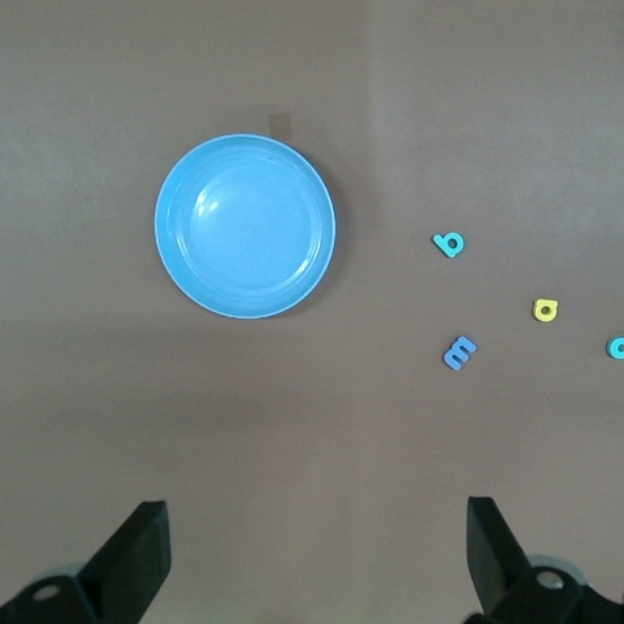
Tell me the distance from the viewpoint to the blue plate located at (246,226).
About 56.6 centimetres.
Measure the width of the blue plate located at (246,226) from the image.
19.5 centimetres wide.
